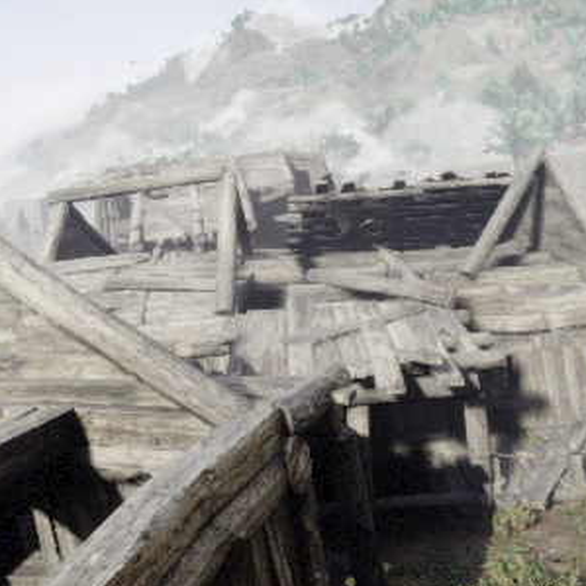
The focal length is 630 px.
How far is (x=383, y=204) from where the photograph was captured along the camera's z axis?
1969cm

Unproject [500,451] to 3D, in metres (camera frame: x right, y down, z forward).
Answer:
(4.45, 3.26, 13.89)

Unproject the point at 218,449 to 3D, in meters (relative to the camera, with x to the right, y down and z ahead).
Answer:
(-0.62, 1.28, 5.69)

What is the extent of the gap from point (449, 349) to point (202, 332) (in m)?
5.28

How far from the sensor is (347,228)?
2002 centimetres

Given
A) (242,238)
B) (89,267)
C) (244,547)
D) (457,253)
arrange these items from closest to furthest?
(244,547)
(89,267)
(457,253)
(242,238)

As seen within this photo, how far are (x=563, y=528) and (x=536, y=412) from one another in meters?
3.59

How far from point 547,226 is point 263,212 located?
54.7 ft

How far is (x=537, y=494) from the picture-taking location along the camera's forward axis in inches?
481

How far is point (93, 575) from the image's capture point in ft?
13.8

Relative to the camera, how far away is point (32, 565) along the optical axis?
27.8ft

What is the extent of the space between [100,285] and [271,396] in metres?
8.75

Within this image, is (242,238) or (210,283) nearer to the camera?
(210,283)

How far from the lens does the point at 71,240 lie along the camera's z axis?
18.3 m

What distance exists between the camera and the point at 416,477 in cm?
1470

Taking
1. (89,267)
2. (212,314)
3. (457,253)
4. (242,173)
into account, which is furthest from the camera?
(242,173)

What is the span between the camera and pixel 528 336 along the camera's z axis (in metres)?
14.3

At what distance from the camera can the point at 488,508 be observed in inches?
479

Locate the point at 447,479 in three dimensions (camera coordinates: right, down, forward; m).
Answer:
(3.23, 3.71, 13.61)

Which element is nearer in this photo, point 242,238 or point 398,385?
point 398,385

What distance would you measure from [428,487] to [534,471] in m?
2.28

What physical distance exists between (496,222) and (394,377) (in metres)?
7.38

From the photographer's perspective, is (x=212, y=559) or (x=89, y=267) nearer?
(x=212, y=559)
